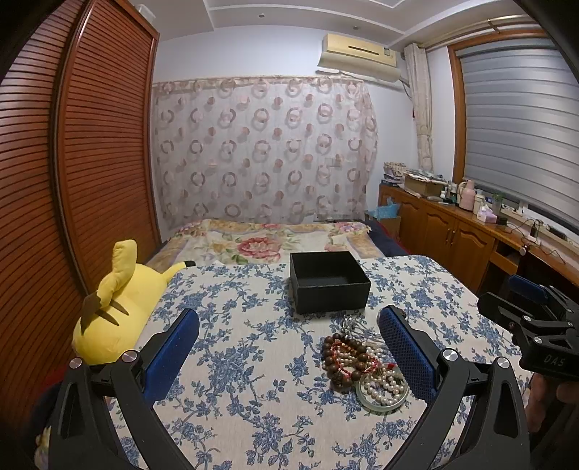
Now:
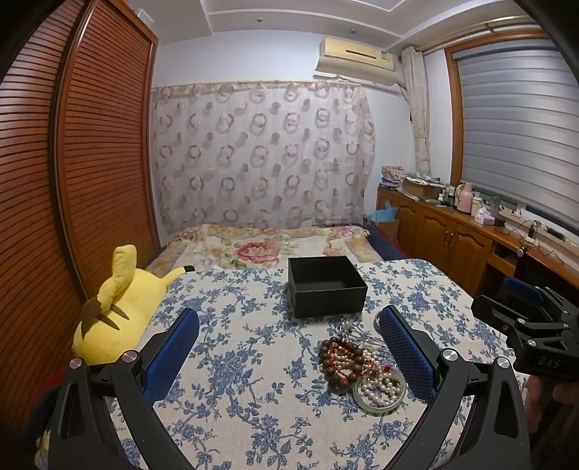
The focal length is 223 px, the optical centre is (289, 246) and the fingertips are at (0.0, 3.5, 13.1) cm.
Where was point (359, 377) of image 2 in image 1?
[362, 374]
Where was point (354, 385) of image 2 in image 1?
[357, 383]
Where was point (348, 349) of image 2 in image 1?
[351, 346]
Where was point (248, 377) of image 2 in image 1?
[249, 374]
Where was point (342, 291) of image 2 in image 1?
[345, 286]
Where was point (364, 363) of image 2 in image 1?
[368, 360]
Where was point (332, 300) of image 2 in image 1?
[334, 296]
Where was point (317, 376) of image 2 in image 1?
[319, 374]
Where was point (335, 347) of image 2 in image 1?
[338, 344]
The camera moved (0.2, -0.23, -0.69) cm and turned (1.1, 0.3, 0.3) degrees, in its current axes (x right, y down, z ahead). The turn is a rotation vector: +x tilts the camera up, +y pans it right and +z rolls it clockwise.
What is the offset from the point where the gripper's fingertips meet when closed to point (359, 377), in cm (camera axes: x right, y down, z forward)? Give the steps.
Same point in image 1: (362, 374)
Lens distortion: too large to triangulate
Estimated depth ≈ 24.1 cm
Right of the camera ≈ 9.0 cm
Down from the camera ≈ 16.9 cm
Offset = (right, down, depth) - fingertips = (9.0, 16.9, 24.1) - (0.0, 3.5, 13.1) = (9.0, 13.4, 11.0) cm
Would closing now pinch that exact spot? no
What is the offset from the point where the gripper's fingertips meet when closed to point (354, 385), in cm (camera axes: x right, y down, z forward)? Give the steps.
Same point in image 1: (357, 383)
Lens distortion: too large to triangulate
Estimated depth ≈ 23.3 cm
Right of the camera ≈ 8.3 cm
Down from the camera ≈ 17.7 cm
Offset = (right, down, depth) - fingertips = (8.3, 17.7, 23.3) - (0.0, 3.5, 13.1) = (8.3, 14.2, 10.2) cm
Would closing now pinch that exact spot? no
